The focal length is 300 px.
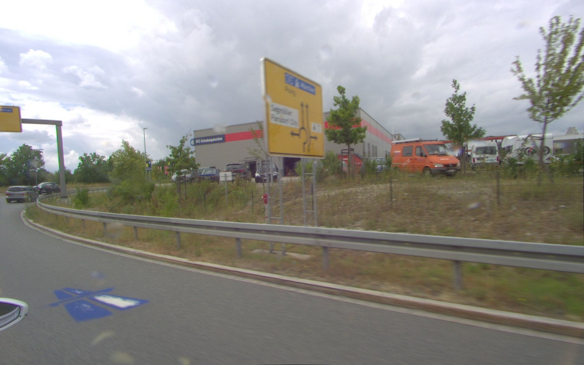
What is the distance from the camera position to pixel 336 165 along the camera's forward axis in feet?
54.9

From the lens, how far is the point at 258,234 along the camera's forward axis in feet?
19.2

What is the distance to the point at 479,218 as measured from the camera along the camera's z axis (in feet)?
27.1

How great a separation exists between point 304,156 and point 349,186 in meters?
7.76

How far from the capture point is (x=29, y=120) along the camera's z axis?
84.7ft

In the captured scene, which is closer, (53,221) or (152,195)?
(53,221)

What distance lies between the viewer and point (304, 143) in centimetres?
760

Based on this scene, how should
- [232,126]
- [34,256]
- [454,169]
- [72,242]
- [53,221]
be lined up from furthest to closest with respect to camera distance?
[232,126], [454,169], [53,221], [72,242], [34,256]

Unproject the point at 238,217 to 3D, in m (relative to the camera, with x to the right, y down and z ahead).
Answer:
(-2.30, 1.19, 12.64)

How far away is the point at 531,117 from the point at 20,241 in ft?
53.2

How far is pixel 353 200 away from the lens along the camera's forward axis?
39.7 ft

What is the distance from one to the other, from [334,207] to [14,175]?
89.2 m

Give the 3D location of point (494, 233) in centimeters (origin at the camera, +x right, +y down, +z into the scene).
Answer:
(481, 104, 709)

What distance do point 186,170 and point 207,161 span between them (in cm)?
2064

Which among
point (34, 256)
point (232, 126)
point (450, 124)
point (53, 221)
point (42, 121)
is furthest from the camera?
point (232, 126)

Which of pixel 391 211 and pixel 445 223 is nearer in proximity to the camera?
pixel 445 223

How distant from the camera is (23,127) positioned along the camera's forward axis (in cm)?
2544

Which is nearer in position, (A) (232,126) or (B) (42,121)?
(B) (42,121)

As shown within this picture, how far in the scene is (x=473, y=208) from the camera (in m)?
8.86

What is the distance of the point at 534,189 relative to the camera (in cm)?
820

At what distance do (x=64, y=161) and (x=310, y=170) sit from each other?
2380 cm

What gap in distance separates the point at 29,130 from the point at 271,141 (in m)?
29.6

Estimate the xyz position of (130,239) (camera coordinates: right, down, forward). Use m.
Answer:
(-4.56, 1.39, 8.40)
